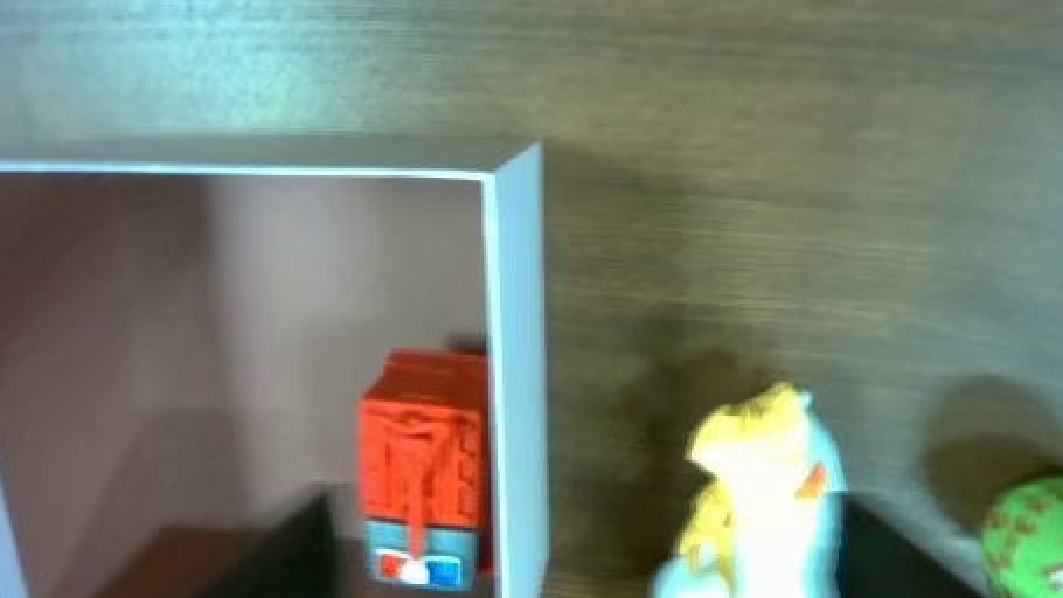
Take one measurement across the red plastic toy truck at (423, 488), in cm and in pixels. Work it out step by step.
True span ≈ 8.6 cm
Edge pixels: (421, 351), (426, 586)
Span in the image = √((426 − 421)² + (586 − 351)²) = 235 px
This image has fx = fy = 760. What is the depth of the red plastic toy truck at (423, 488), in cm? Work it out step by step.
Distance from the camera = focal length × true span / span in the image = 760 × 8.6 / 235 = 27.8 cm
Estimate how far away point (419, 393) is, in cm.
26.9
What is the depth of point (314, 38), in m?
0.301
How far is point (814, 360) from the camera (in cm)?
31.6
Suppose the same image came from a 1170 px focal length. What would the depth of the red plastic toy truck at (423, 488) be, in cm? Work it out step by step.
Distance from the camera = focal length × true span / span in the image = 1170 × 8.6 / 235 = 42.8 cm
